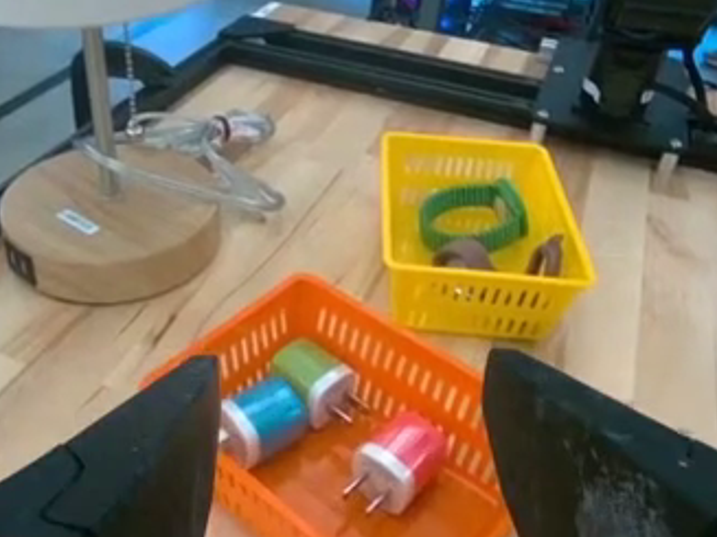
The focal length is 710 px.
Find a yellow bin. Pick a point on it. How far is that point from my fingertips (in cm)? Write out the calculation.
Where the fingertips would meet: pixel (362, 380), depth ~ 11.0 cm
Yellow bin: pixel (503, 303), depth ~ 39.5 cm
Ahead = object depth - fingertip depth = 39.5 - 11.0 = 28.5 cm
Right of the fingertips ~ 10.5 cm
Down from the fingertips ~ 0.7 cm
Total distance = sqrt(ahead**2 + right**2 + down**2) = sqrt(28.5**2 + 10.5**2 + 0.7**2) = 30.4 cm
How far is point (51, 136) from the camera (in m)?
2.360
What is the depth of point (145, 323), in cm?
41.7
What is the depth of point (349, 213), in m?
0.517
